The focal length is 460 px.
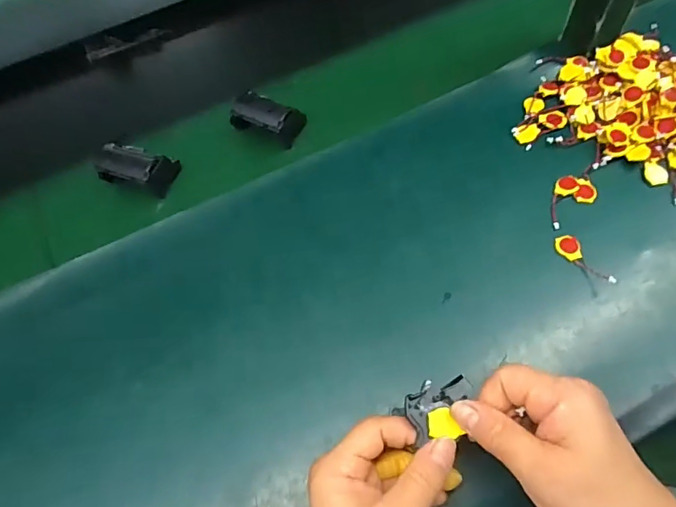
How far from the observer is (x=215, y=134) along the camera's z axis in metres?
0.57

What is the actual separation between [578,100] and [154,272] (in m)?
0.45

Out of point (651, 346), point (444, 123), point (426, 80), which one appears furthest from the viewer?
point (426, 80)

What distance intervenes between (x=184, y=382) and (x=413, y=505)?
22.2 cm

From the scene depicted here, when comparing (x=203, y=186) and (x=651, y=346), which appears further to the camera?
(x=203, y=186)

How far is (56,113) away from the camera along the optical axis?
0.82 metres

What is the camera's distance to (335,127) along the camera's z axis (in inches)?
23.38

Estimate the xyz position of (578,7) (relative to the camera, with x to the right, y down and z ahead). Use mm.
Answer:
(250, -256, 483)

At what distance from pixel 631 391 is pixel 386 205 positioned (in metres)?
0.25

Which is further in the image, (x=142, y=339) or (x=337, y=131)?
(x=337, y=131)

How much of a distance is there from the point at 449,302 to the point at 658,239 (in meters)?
0.20

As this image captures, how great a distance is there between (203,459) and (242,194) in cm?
23.5

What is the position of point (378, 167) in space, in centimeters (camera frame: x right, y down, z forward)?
(4.1, -8.7, 46.5)

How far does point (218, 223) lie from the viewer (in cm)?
43.1

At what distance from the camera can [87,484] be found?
363mm

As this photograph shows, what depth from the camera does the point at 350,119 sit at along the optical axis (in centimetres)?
59.7

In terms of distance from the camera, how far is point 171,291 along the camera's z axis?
41.5 centimetres

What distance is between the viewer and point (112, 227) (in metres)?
0.49

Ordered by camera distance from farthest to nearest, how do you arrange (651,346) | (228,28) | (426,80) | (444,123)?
(228,28), (426,80), (444,123), (651,346)

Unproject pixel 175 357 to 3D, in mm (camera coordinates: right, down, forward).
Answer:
(-141, 90, 403)

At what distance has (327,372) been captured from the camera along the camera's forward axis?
381mm

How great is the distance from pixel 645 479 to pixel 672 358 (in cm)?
15.3

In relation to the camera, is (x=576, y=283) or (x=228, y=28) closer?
(x=576, y=283)
